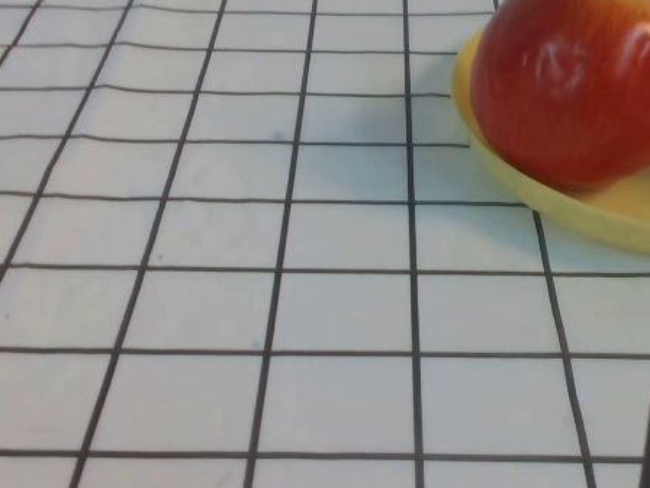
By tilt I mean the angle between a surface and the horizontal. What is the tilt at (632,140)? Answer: 87 degrees
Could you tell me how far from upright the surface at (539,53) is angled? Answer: 29 degrees
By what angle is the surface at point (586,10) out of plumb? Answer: 59 degrees
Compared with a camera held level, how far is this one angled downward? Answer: 41 degrees
